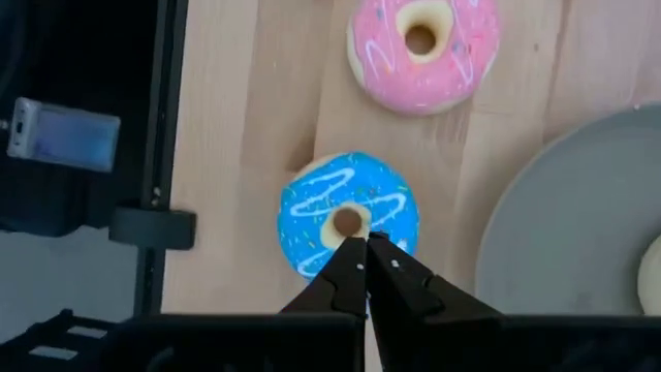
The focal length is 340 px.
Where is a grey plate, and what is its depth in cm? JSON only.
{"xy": [574, 226], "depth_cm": 20.3}
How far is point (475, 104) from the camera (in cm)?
20.4
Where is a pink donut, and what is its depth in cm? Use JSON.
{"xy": [418, 83], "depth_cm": 17.8}
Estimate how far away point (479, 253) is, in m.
0.192
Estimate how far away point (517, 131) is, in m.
0.204
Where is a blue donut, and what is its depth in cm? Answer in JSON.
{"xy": [349, 180], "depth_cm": 18.6}
